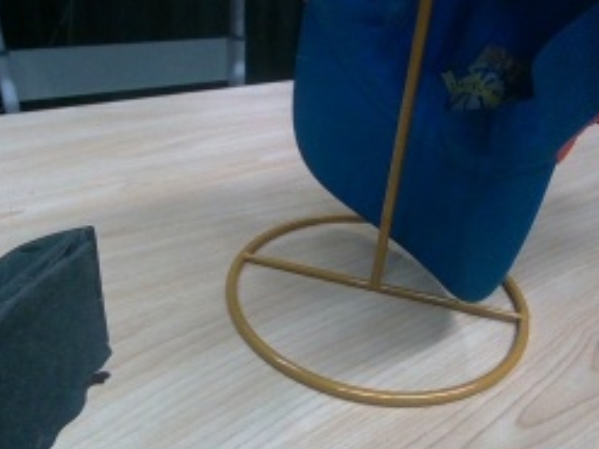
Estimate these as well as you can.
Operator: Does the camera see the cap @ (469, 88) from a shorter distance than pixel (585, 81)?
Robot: No.
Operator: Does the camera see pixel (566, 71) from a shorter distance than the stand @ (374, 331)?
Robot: Yes.
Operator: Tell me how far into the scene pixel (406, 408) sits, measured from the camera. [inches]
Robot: 8.6 in.
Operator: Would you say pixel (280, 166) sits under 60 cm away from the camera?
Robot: Yes.
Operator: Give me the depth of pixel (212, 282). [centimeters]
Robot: 28.6 cm.
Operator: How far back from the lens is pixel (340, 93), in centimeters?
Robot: 28.0 cm.
